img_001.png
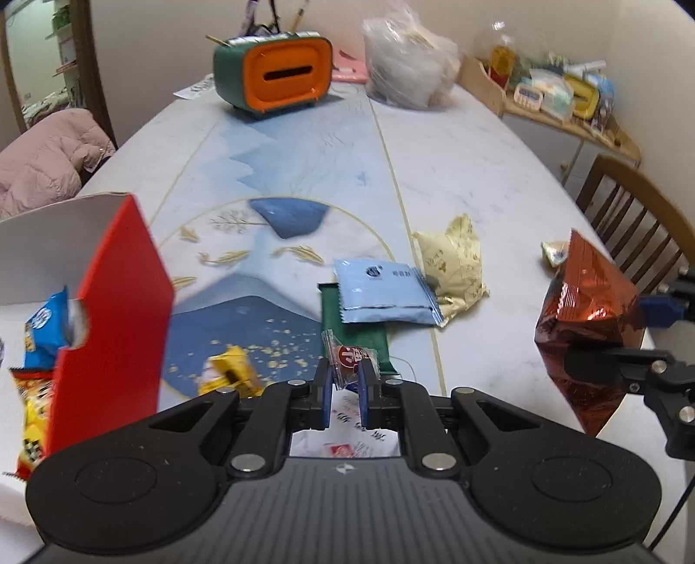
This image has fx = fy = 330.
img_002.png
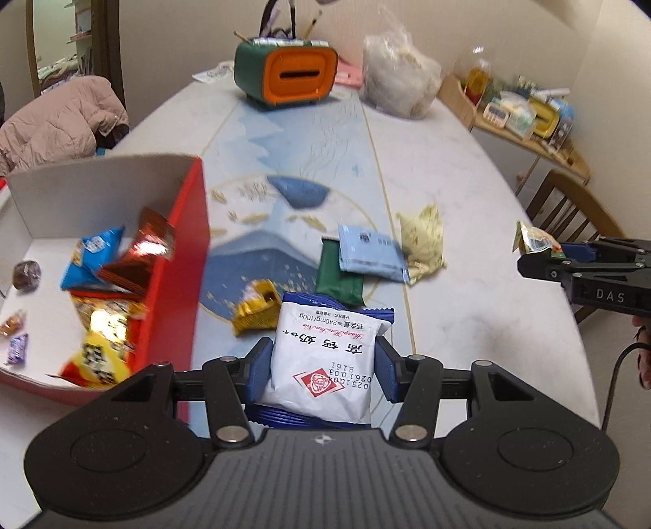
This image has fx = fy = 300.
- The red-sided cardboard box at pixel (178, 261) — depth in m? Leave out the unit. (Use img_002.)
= 0.20
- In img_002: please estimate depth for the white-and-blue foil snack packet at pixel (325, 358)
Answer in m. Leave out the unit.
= 0.14
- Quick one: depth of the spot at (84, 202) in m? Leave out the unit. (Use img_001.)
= 0.18
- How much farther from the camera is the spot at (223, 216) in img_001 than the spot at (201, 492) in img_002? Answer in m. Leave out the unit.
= 0.29
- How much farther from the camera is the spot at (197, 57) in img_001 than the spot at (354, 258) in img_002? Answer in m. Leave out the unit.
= 0.46
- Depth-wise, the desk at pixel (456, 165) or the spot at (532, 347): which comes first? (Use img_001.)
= spot at (532, 347)
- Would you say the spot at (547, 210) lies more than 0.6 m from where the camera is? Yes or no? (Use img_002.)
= yes
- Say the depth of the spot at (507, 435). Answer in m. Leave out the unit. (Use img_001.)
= 0.06
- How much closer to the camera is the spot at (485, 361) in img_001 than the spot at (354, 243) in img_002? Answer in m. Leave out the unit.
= 0.08
